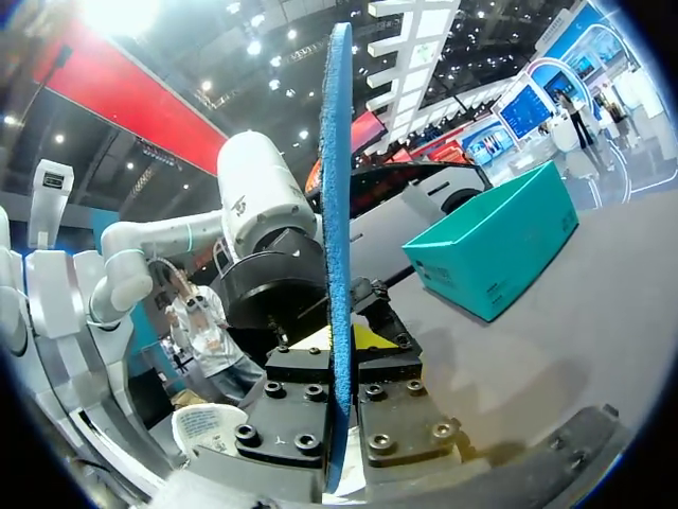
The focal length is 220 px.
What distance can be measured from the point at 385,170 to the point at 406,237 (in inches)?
32.87

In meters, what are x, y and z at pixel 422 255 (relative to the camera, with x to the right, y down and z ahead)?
(0.165, 0.023, 0.455)

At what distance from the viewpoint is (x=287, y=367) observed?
71mm

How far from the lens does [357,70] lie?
16.088 ft

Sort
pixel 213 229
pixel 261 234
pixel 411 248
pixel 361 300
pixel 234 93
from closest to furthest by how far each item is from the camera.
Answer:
pixel 361 300 < pixel 261 234 < pixel 411 248 < pixel 213 229 < pixel 234 93

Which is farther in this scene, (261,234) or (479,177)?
(479,177)

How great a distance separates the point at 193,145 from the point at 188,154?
0.275m

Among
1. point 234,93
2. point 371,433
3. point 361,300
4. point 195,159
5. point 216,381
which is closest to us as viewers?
point 371,433

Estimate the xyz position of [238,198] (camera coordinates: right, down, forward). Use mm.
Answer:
(-111, -48, 217)

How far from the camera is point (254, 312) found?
0.144 meters

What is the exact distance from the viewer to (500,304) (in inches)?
10.51

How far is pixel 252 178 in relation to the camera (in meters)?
0.225

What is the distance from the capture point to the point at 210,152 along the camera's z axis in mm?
4830

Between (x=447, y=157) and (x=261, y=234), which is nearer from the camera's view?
(x=261, y=234)

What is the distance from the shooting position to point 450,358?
260 millimetres

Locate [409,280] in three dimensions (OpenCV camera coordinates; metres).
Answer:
(0.247, 0.137, 0.818)

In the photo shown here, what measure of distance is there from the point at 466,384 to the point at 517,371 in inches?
2.50

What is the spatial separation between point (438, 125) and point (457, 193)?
556.1 centimetres

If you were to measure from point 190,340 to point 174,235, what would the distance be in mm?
1406

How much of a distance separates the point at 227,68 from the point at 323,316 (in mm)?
5896

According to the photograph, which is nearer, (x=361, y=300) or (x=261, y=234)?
(x=361, y=300)

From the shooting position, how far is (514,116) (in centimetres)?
430.3

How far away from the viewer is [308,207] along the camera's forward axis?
233 mm
